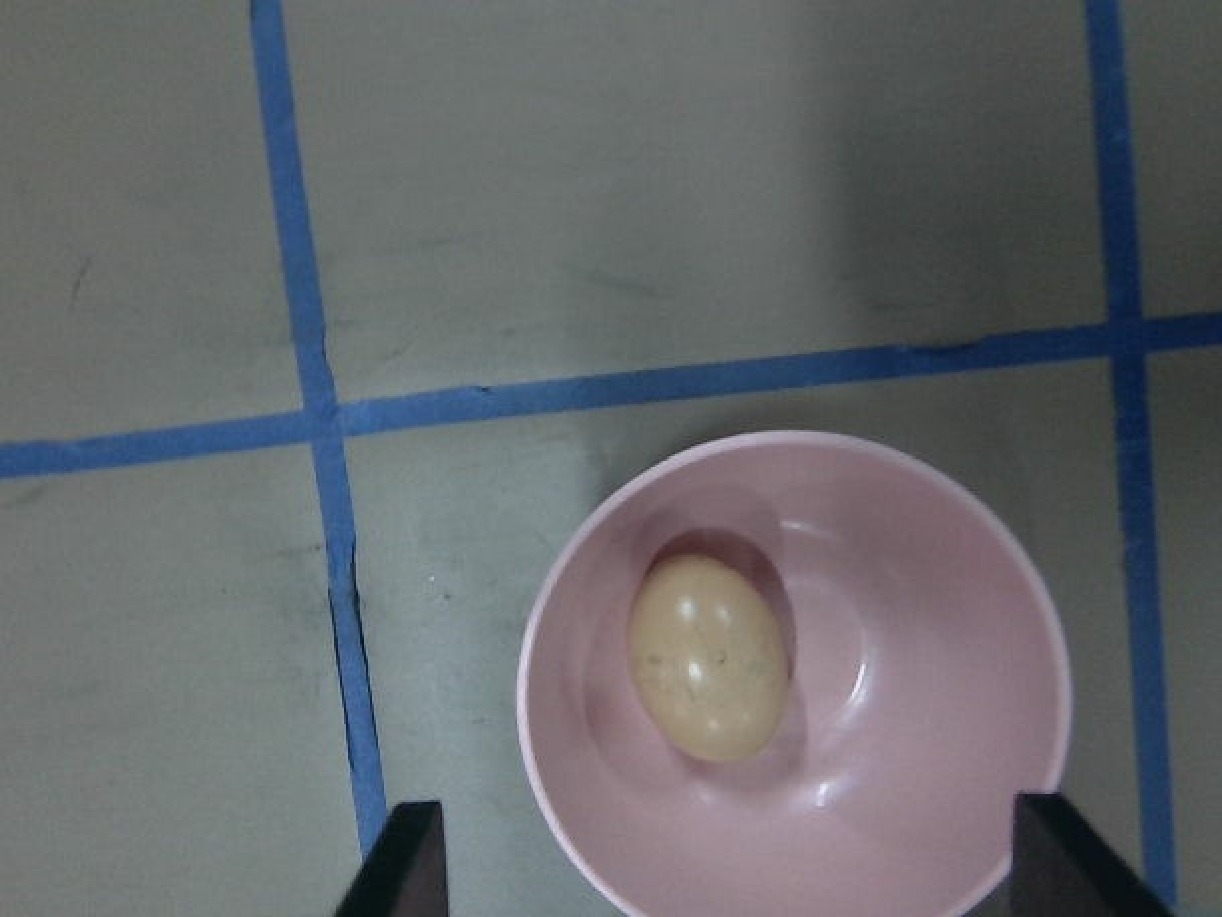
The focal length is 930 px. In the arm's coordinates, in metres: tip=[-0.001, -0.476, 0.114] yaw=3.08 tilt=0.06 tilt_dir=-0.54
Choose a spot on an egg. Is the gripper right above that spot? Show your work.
Egg: at (708, 652)
Spot straight below the gripper: (712, 681)
Offset right in the picture ≈ 0.000 m
Offset up in the picture ≈ 0.007 m
Picture right, in the arm's axes = (cos(yaw), sin(yaw)) = (cos(3.08), sin(3.08)) = (-0.998, 0.062)
Picture up, in the arm's axes = (-sin(yaw), cos(yaw)) = (-0.062, -0.998)
Move = offset right × picture right + offset up × picture up = 0.000 × (-0.998, 0.062) + 0.007 × (-0.062, -0.998) = (0.000, -0.007) m
New position = tip + move = (-0.001, -0.476) + (0.000, -0.007) = (-0.001, -0.483) m
Distance to move = √(0.000² + (-0.007)²) = 0.007 m
Lined up (within 0.02 m)? 0.007 < 0.02, so yes
